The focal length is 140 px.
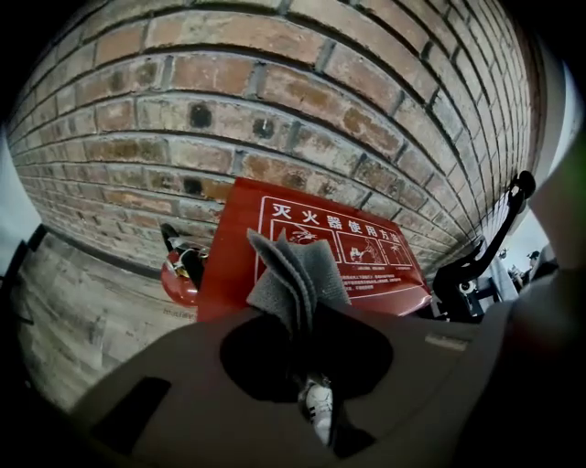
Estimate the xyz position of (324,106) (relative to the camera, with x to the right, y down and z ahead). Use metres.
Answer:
(0.036, -0.162, 0.139)

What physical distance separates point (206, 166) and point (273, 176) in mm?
107

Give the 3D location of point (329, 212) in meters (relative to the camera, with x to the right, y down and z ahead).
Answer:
(0.050, -0.030, 0.204)

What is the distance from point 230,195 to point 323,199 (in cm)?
14.0

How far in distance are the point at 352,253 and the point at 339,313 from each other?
109 millimetres

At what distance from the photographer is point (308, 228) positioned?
0.545ft

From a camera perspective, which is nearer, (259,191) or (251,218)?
(251,218)

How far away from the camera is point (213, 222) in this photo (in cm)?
26.7

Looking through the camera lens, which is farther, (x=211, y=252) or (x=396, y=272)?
(x=396, y=272)

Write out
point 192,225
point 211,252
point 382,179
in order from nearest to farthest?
point 211,252
point 382,179
point 192,225

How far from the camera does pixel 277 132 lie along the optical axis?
16.2cm

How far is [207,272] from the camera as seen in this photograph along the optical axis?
3.78 inches

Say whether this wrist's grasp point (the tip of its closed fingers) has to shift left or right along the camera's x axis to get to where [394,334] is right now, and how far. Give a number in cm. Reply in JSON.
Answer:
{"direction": "right", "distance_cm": 3.4}

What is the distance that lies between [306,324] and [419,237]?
54.9 centimetres

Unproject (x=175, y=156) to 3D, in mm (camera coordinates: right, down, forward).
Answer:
(-186, -117, 157)

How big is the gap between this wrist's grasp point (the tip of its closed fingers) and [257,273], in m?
0.044

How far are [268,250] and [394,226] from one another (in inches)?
12.36

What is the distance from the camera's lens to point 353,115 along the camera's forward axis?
0.148m

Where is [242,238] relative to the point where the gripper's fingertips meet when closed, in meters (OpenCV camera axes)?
(-0.059, -0.048, 0.016)

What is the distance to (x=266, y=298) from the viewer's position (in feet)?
0.259

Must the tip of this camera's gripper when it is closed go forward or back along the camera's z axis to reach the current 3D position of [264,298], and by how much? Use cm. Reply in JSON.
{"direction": "back", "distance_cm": 3.1}

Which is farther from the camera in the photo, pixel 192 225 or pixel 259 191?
pixel 192 225

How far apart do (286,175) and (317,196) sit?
0.061 metres

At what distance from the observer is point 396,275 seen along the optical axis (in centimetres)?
17.6

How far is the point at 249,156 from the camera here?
0.595 feet

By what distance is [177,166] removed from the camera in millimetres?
169

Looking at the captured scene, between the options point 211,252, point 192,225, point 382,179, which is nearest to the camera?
point 211,252
